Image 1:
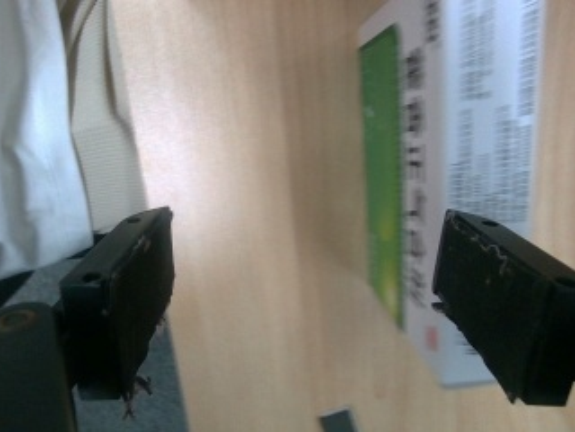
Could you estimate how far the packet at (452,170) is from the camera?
5.0 in

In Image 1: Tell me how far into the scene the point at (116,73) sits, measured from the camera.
9.3 in

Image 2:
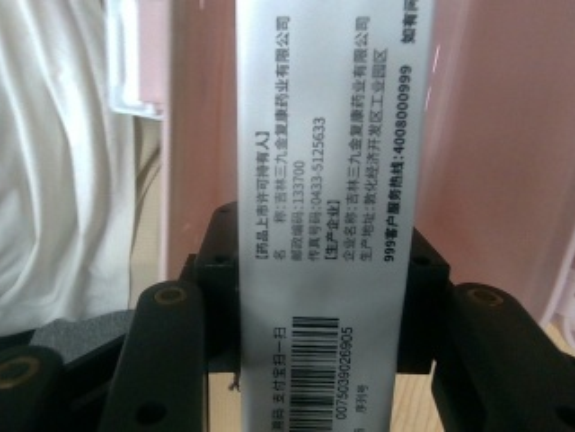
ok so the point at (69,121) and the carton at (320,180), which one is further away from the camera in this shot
The point at (69,121)

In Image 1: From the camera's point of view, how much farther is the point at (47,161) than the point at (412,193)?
3.4 in

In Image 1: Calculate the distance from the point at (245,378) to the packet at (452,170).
7.2 in

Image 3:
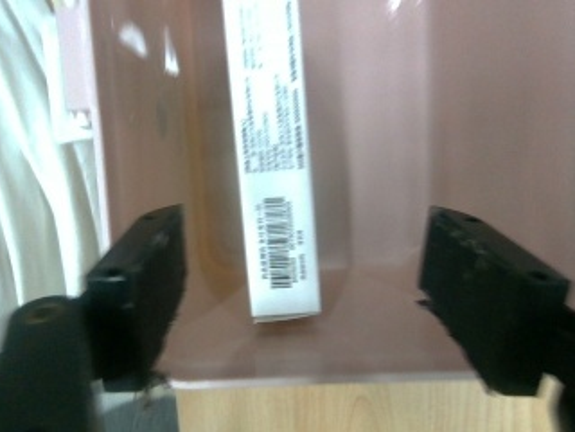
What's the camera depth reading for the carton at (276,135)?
6.1 in

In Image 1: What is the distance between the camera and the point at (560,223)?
9.2 in

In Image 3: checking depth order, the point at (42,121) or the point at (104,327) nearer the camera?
The point at (104,327)

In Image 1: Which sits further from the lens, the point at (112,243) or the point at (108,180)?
The point at (108,180)

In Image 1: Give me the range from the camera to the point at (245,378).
9.6 in

